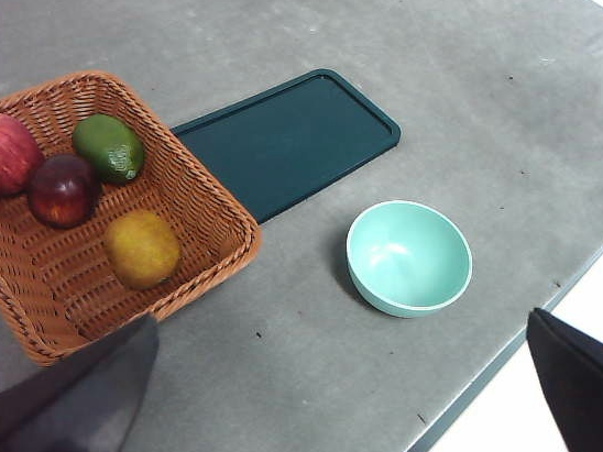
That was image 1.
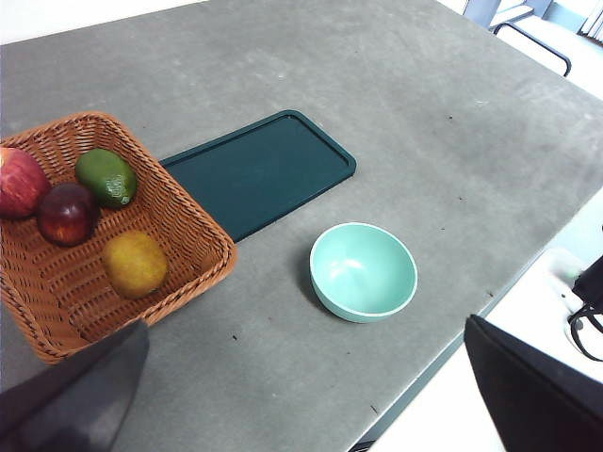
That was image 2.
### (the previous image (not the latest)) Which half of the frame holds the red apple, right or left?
left

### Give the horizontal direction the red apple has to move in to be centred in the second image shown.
right

